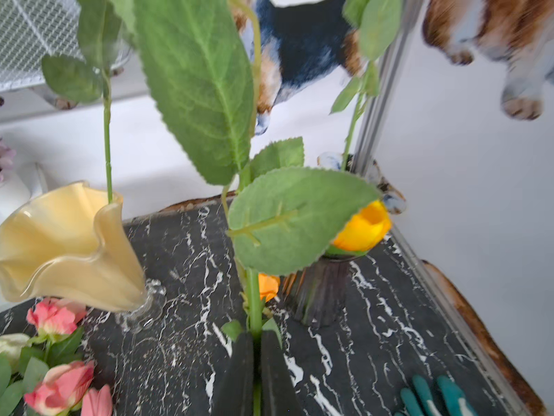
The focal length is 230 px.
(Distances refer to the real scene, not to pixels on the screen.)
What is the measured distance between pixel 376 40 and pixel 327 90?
285mm

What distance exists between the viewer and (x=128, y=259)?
30.9 cm

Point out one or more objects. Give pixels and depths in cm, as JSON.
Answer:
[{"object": "dark purple vase", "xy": [316, 295], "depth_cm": 31.4}]

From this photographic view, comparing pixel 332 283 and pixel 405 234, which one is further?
pixel 405 234

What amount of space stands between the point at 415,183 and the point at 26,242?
0.62 m

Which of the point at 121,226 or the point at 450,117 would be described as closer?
the point at 121,226

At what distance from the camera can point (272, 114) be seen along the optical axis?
0.49m

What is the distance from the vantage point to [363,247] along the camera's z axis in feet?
0.45

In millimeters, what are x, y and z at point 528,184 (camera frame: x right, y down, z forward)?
(305, -26, 312)

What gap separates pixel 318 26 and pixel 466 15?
19.9cm

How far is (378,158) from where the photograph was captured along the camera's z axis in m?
0.58

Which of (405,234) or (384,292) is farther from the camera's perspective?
(405,234)

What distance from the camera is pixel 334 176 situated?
0.205 feet

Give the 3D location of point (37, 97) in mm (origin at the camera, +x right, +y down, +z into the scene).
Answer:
(-403, -174, 359)

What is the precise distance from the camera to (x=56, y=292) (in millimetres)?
235

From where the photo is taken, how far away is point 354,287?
43.0 cm

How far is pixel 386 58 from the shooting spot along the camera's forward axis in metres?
0.45

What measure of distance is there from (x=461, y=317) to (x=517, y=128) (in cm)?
30.3
